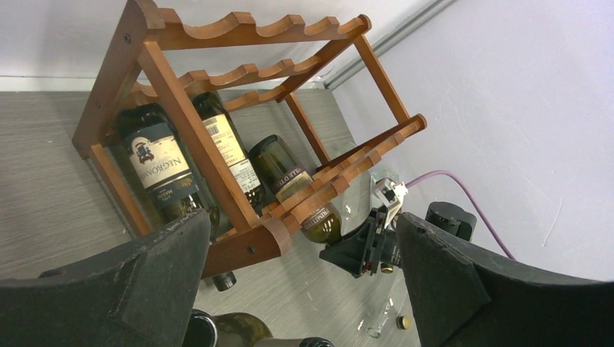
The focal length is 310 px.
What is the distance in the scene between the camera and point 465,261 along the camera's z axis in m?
0.081

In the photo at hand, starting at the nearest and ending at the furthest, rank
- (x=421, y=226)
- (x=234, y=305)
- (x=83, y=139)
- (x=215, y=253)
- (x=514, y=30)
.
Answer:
1. (x=421, y=226)
2. (x=215, y=253)
3. (x=83, y=139)
4. (x=234, y=305)
5. (x=514, y=30)

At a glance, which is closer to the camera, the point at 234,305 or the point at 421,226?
the point at 421,226

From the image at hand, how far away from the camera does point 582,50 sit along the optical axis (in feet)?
1.937

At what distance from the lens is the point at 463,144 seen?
0.750 meters

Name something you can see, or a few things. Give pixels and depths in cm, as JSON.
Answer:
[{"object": "held bottle", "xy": [319, 220], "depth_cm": 52.7}, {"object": "rack", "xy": [240, 246], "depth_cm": 27.7}]

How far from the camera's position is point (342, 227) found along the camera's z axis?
717 mm

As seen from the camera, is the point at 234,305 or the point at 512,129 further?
the point at 512,129

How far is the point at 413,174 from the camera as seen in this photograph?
840 millimetres

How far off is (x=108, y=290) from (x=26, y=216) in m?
0.392

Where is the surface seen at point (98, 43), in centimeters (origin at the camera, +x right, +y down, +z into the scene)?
(-27.7, -17.6, 41.1)

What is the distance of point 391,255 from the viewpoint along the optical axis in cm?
50.3

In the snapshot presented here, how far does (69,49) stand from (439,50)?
28.40 inches

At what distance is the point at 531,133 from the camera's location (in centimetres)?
66.3

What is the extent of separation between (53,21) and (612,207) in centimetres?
96.0

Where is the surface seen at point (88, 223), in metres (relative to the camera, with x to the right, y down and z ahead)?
(-0.275, 0.060, 0.391)

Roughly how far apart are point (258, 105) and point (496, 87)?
525 mm

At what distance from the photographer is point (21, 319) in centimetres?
5.3
